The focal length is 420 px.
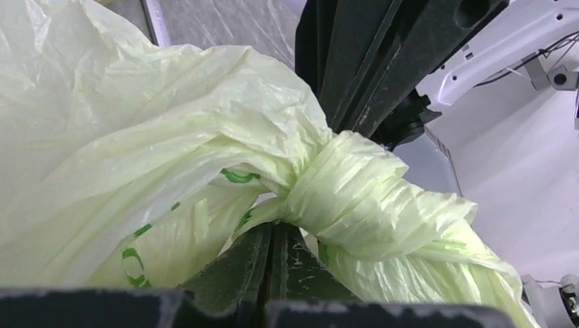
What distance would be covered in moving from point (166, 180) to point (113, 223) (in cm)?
1.4

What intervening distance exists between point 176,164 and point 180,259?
0.084 ft

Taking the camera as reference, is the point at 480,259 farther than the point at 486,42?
No

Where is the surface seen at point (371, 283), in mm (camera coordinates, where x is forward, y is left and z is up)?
(104, -21, -30)

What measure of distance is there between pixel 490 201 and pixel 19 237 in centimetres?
175.0

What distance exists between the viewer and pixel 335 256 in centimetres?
10.6

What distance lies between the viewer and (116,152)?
0.295 ft

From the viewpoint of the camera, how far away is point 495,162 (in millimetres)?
1392

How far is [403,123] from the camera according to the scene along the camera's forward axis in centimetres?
49.5

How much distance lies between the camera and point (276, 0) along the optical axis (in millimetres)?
666

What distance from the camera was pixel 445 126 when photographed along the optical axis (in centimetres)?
122.0

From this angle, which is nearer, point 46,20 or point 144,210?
point 144,210

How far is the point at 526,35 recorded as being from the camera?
0.416 metres

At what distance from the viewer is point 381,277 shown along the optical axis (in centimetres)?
10.4

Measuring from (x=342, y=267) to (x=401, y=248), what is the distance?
1.6 cm

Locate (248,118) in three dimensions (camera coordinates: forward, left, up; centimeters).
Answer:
(9.5, 0.9, 1.0)

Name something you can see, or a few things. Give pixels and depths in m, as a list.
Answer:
- knot (364, 196): 0.098 m

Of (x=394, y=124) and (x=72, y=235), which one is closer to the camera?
(x=72, y=235)
